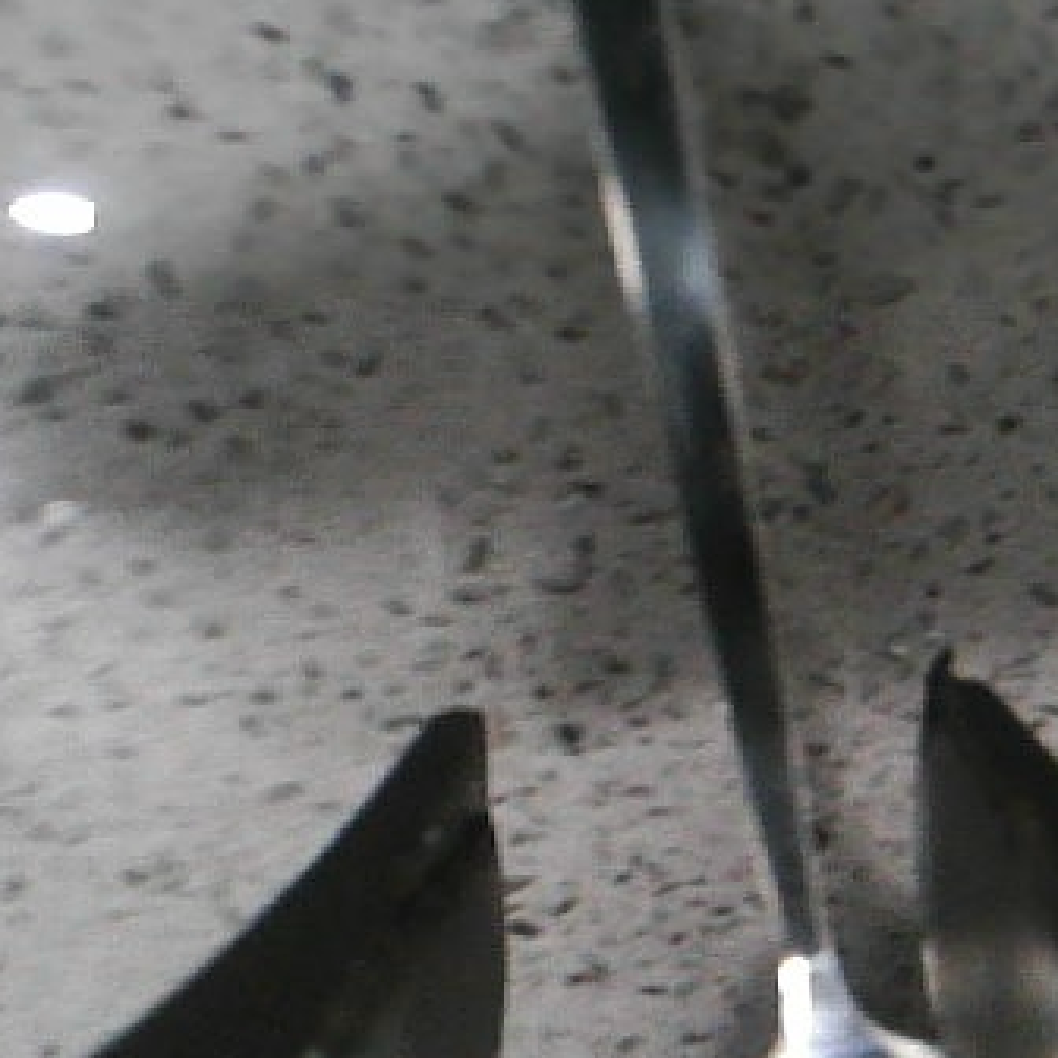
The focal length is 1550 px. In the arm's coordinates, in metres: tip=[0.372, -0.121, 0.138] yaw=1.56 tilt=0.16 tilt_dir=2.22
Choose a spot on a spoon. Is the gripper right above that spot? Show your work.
Spoon: at (688, 351)
Going straight down, the gripper lands at: (679, 657)
Gap right in the picture ≈ 0.002 m
Gap up in the picture ≈ 0.029 m
Picture right, in the arm's axes = (cos(yaw), sin(yaw)) = (cos(1.56), sin(1.56)) = (0.011, 1.000)
Picture up, in the arm's axes = (-sin(yaw), cos(yaw)) = (-1.000, 0.011)
Move = gap right × picture right + gap up × picture up = 0.002 × (0.011, 1.000) + 0.029 × (-1.000, 0.011) = (-0.029, 0.002) m
Target = tip + move = (0.372, -0.121) + (-0.029, 0.002) = (0.343, -0.119) m
Length of the move = √((-0.029)² + 0.002²) = 0.029 m
Lined up (within 0.02 m)? 0.029 ≥ 0.02, so no
